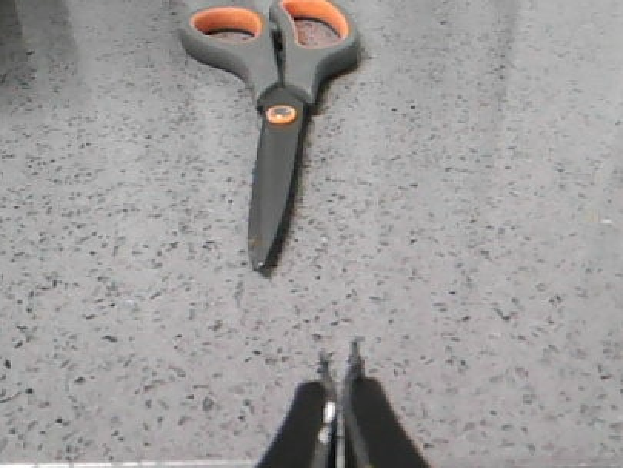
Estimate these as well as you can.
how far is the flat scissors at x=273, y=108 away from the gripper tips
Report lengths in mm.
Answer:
181 mm
